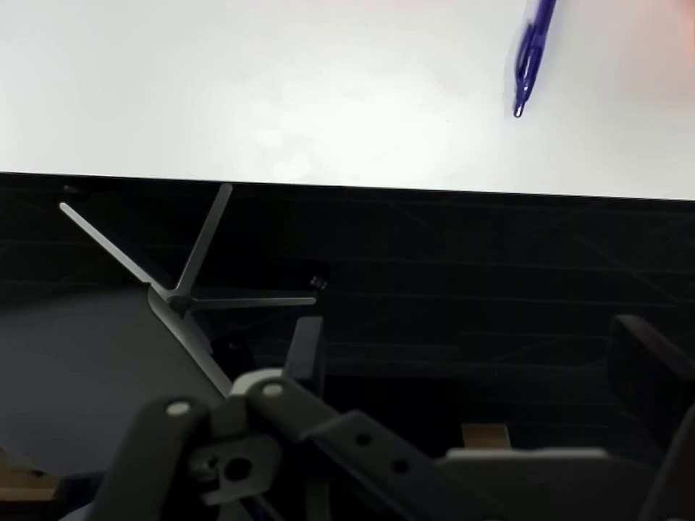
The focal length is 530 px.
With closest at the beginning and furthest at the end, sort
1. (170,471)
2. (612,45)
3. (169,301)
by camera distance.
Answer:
1. (170,471)
2. (612,45)
3. (169,301)

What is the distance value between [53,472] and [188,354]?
44.4 cm

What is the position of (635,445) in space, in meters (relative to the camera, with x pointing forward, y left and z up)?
(1.925, -1.069, -0.686)

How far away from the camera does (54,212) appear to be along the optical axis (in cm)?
131.9

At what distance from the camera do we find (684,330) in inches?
60.50

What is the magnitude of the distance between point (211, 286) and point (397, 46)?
3.935 feet

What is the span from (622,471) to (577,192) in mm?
362

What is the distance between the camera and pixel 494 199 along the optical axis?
4.175 feet

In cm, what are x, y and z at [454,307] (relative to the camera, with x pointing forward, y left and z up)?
(150.8, -30.6, -13.6)

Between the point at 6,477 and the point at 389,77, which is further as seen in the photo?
the point at 6,477

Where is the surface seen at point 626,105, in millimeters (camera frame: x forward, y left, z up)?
(367, -197, 109)

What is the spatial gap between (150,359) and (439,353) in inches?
38.01

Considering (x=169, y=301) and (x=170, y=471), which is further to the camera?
(x=169, y=301)

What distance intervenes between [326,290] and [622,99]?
1163 millimetres

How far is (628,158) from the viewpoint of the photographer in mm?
393

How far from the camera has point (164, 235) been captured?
137.0 cm

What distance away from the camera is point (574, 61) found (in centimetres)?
35.1

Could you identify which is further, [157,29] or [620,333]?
[157,29]

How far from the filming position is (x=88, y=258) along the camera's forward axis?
1.416m

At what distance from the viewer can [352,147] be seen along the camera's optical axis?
0.398 meters

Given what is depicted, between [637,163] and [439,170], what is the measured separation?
150mm

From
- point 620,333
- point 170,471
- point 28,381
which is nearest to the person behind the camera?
point 170,471

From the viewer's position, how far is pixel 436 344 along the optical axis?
1.610m
